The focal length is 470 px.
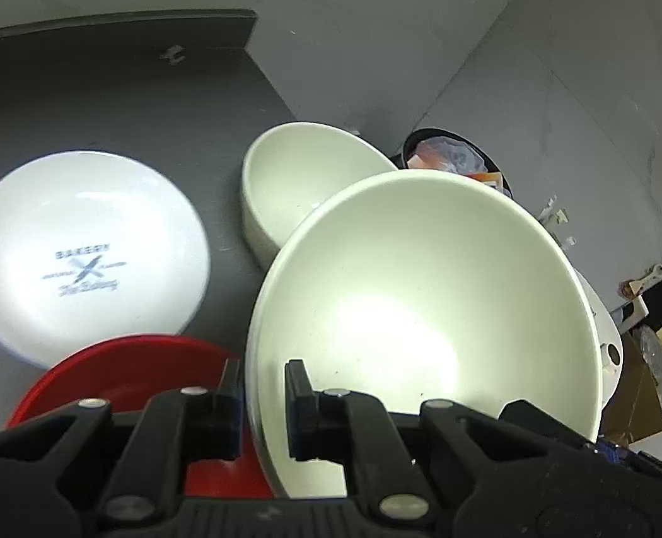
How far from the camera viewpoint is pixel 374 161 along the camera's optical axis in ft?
1.30

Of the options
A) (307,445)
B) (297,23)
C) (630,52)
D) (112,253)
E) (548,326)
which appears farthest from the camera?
(630,52)

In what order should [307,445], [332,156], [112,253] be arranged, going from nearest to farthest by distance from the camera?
[307,445], [112,253], [332,156]

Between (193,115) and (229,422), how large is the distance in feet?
1.27

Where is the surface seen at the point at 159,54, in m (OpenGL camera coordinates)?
(-0.177, 0.231, -0.447)

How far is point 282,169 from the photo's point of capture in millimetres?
380

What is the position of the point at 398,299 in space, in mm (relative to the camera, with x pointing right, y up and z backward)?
(30, -14, -210)

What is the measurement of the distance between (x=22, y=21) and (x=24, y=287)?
0.26 m

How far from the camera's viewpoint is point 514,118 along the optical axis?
84.4 cm

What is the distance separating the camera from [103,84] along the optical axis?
1.304 feet

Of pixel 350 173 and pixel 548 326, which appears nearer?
pixel 548 326

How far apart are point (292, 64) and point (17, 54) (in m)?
0.38

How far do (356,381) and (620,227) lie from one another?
76.2 centimetres

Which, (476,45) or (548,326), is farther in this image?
(476,45)

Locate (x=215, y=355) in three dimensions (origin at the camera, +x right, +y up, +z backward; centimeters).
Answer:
(-6.0, -4.6, -24.2)

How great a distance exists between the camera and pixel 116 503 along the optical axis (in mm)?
58

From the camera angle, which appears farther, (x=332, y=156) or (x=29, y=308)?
(x=332, y=156)

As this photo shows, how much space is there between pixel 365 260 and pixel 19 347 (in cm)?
21.0

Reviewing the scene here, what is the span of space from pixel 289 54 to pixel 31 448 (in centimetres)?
61.7

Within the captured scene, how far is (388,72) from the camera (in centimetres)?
76.8

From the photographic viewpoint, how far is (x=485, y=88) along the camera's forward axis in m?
0.87

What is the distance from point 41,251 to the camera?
0.29 metres

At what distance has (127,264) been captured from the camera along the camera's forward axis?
316 millimetres
